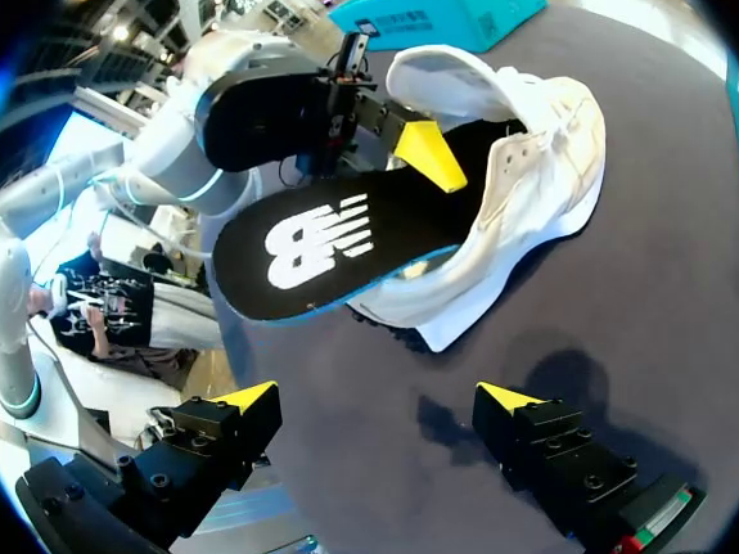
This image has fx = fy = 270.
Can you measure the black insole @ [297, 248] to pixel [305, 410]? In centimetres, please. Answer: 23.9 centimetres.
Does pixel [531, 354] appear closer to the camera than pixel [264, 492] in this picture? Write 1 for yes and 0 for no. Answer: 1
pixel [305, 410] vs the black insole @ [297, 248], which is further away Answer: Pixel [305, 410].
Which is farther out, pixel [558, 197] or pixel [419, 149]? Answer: Pixel [558, 197].
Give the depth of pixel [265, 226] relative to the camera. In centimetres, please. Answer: 10.1 centimetres.
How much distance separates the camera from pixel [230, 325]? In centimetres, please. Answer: 41.4 centimetres.
